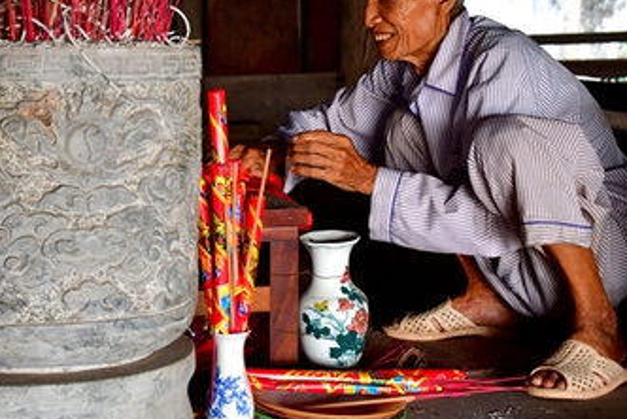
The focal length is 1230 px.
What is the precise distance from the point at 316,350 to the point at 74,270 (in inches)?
33.1

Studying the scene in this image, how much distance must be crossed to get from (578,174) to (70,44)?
49.5 inches

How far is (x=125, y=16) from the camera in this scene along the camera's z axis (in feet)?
7.02

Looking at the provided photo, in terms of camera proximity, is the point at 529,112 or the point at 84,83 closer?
the point at 84,83

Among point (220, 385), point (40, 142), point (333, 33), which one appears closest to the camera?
point (40, 142)

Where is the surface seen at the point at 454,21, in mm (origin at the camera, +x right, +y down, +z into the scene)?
(345, -461, 3015)

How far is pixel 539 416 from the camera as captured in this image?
8.59 ft

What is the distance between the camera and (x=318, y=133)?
2.89 m

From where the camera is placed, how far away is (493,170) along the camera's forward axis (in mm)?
2747

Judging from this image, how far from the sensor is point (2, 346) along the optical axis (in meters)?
2.07

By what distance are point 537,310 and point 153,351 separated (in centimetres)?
119

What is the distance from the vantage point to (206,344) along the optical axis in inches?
111

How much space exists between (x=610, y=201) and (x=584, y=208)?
217mm

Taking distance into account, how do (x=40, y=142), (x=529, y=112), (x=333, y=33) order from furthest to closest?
(x=333, y=33) > (x=529, y=112) > (x=40, y=142)

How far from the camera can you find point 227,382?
240cm

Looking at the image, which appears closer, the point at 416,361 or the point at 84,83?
the point at 84,83

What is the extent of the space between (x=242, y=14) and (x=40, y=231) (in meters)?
3.07

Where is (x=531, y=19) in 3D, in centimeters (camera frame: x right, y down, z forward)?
(294, -256, 1661)

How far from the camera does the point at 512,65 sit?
9.42ft

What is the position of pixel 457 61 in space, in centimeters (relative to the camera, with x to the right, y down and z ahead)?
(35, -36, 301)

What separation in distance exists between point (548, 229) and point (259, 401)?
73 cm

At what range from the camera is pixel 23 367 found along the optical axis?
6.89 ft
